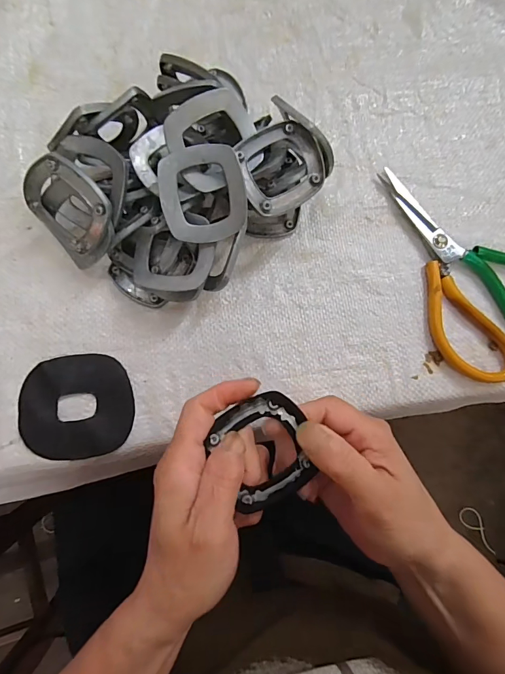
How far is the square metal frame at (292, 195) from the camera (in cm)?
26.5
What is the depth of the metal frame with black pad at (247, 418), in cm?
21.9
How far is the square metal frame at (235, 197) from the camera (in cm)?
25.6
